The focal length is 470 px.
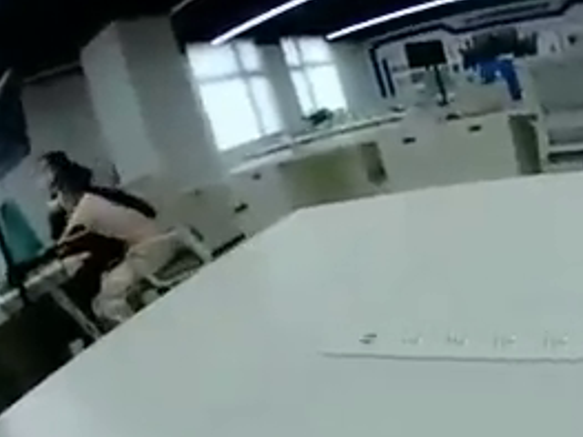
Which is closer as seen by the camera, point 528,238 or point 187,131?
point 528,238

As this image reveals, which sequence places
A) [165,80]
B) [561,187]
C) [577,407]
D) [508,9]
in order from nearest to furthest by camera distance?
1. [577,407]
2. [561,187]
3. [165,80]
4. [508,9]

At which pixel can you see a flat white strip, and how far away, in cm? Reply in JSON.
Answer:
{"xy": [493, 344], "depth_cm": 33.4}

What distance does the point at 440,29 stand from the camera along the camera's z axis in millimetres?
6165

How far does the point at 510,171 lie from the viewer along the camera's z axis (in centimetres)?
224.0

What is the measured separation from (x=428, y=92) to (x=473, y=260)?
220.19 inches

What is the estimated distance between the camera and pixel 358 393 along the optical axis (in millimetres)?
334

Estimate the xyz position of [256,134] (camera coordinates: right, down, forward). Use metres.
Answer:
(-0.467, -1.100, 5.983)

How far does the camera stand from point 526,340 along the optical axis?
12.69 inches

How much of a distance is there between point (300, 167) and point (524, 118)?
1.614 metres

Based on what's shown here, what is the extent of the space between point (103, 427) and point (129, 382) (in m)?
0.087

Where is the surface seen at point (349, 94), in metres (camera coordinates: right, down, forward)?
(0.797, -1.843, 6.659)

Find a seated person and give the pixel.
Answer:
[94,231]

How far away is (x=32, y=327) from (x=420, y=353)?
202.1 cm

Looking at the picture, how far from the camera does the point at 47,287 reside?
1825 millimetres

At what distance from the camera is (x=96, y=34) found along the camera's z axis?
402.1 cm

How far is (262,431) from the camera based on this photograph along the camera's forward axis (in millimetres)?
326

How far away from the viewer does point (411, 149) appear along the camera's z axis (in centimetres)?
255.1

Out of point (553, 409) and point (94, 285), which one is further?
point (94, 285)
